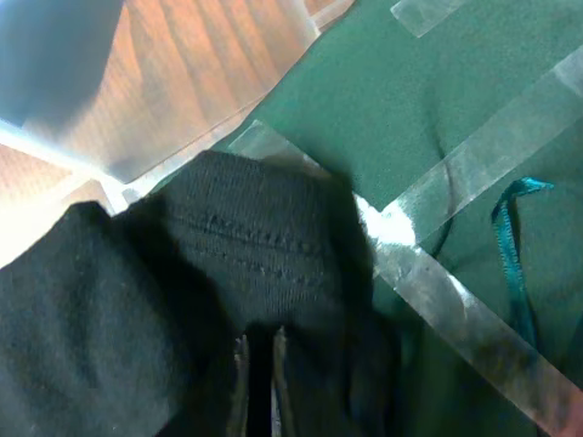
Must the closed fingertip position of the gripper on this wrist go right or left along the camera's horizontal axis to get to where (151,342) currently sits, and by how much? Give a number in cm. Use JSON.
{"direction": "left", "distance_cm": 2.7}

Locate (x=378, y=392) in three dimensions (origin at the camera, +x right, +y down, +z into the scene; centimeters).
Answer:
(2.0, 4.0, 9.3)

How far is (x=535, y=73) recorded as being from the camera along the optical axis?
94 millimetres

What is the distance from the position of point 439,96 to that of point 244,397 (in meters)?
0.081

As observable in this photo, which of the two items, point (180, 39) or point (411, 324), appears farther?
point (180, 39)

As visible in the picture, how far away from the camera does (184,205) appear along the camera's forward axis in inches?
4.06

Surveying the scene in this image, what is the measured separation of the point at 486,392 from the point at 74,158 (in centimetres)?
17.5

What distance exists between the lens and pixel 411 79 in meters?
0.101

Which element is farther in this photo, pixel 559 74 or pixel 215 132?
pixel 215 132

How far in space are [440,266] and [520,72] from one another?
49mm

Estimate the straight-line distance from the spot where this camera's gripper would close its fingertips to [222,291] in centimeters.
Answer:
1.9

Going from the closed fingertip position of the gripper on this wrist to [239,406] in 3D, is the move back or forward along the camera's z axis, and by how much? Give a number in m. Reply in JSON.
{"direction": "back", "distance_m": 0.034}

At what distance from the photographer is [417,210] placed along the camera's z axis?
98 mm

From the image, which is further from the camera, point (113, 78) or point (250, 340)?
point (113, 78)

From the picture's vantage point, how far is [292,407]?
0.061 meters

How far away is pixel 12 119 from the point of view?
174 mm

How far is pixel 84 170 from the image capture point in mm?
169

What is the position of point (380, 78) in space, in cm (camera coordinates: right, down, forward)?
(2.3, -3.6, 10.4)

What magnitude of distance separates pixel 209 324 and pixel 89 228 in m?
0.041

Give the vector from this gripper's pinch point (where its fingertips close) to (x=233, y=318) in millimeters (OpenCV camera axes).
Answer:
(-7, -10, 3)

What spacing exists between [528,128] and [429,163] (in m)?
0.022

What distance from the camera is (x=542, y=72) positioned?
94 mm

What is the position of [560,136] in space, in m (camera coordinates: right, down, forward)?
(0.059, -0.018, 0.091)

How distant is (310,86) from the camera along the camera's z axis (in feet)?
0.369
